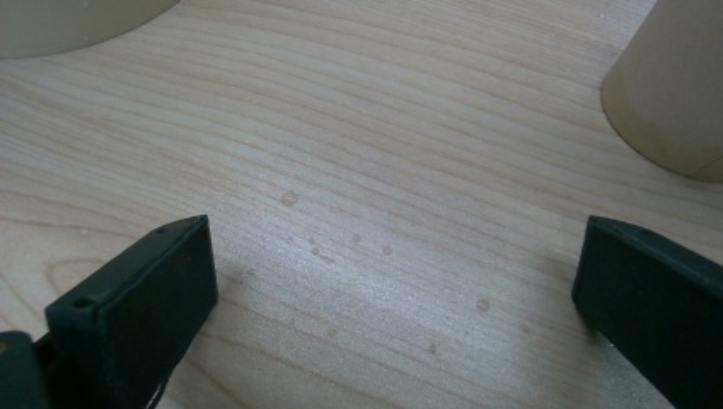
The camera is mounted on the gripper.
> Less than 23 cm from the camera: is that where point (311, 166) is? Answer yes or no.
Yes.
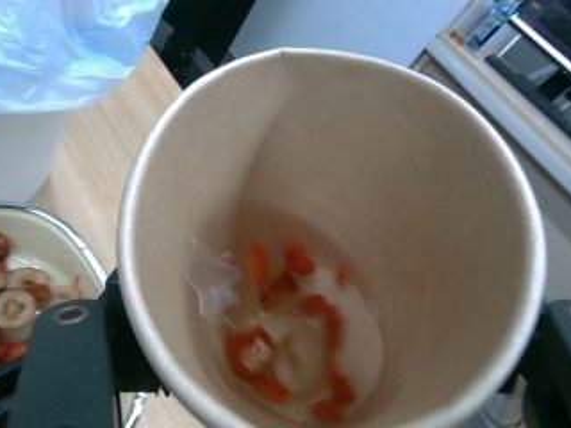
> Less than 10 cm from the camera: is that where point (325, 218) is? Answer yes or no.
No.
